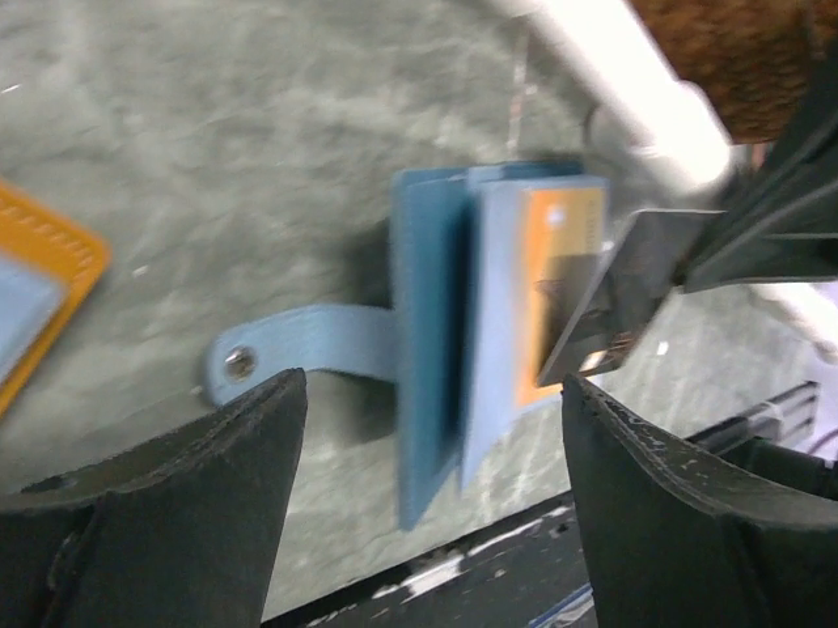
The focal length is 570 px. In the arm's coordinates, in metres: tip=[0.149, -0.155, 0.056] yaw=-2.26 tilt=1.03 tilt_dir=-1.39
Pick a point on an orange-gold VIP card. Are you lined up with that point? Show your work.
Orange-gold VIP card: pixel (563, 212)
Going straight down, the gripper lands at: (414, 377)
Gap right in the image ≈ 0.093 m
Gap up in the image ≈ 0.046 m
Image right, in the arm's axes = (cos(yaw), sin(yaw)) = (cos(-2.26), sin(-2.26)) = (-0.636, -0.772)
Image up, in the arm's axes = (-sin(yaw), cos(yaw)) = (0.772, -0.636)
Move = gap right · image right + gap up · image up = 0.093 · (-0.636, -0.772) + 0.046 · (0.772, -0.636) = (-0.024, -0.101) m
Goal = tip + move = (0.149, -0.155) + (-0.024, -0.101) = (0.125, -0.256) m
Length of the move = √((-0.024)² + (-0.101)²) = 0.104 m
Lined up (within 0.02 m)? 0.104 ≥ 0.02, so no
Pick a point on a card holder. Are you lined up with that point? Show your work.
Card holder: pixel (375, 343)
Going straight down, the gripper lands at: (414, 377)
Gap right in the image ≈ 0.021 m, ignoring height (the point only appears left of the landing spot because of the viewpoint)
Gap up in the image ≈ 0.000 m
Image right, in the arm's axes = (cos(yaw), sin(yaw)) = (cos(-2.26), sin(-2.26)) = (-0.636, -0.772)
Image up, in the arm's axes = (-sin(yaw), cos(yaw)) = (0.772, -0.636)
Move = gap right · image right + gap up · image up = 0.021 · (-0.636, -0.772) + 0.000 · (0.772, -0.636) = (-0.013, -0.016) m
Goal = tip + move = (0.149, -0.155) + (-0.013, -0.016) = (0.136, -0.171) m
Length of the move = √((-0.013)² + (-0.016)²) = 0.021 m
Lined up (within 0.02 m)? 0.021 ≥ 0.02, so no
